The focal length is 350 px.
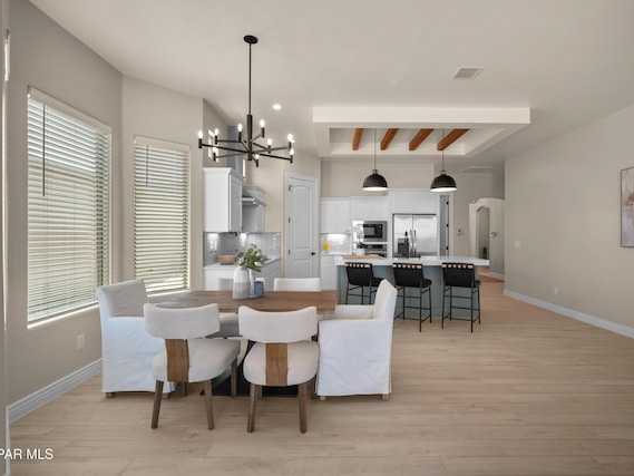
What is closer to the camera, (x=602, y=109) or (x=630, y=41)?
(x=630, y=41)

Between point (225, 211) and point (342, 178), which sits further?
point (342, 178)

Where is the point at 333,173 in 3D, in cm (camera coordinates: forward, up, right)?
(801, 150, 40)

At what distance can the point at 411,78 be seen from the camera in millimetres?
3712

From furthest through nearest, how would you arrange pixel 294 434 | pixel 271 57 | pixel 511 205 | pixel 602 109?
1. pixel 511 205
2. pixel 602 109
3. pixel 271 57
4. pixel 294 434

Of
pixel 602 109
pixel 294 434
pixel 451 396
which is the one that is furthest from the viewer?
pixel 602 109

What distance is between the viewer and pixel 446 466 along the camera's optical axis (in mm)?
1948

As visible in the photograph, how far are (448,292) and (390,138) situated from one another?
2.79m

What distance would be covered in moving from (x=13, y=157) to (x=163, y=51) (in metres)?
1.57

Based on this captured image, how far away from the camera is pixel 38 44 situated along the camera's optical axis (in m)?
2.83

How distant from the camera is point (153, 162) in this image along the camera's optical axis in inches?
161

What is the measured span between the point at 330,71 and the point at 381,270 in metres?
3.04

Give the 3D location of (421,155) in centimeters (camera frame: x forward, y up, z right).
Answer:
(687, 166, 212)

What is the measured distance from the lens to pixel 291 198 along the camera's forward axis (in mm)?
6853

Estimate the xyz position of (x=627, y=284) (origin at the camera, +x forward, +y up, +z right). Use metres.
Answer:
(4.32, -0.61, 4.06)

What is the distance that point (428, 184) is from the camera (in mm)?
7848

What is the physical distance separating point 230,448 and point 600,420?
8.42 feet

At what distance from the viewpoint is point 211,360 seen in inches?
94.3

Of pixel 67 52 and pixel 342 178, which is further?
pixel 342 178

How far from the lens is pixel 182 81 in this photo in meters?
3.96

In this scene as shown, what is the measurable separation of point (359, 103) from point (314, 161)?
2913 millimetres

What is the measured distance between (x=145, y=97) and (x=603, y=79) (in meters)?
5.04

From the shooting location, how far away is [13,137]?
260 cm
